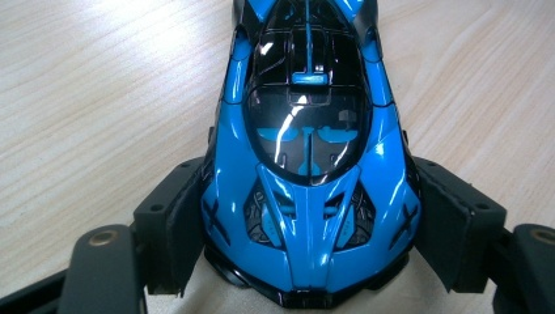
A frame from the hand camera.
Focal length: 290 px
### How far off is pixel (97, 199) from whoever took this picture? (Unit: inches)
4.3 inches

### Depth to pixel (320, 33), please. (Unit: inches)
3.6 inches

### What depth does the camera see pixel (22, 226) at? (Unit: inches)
4.1 inches

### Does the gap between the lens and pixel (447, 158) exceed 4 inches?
yes

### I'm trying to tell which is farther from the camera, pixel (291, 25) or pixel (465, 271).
pixel (291, 25)

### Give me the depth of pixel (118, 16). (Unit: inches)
6.6 inches

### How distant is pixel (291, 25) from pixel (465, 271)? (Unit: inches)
3.4 inches

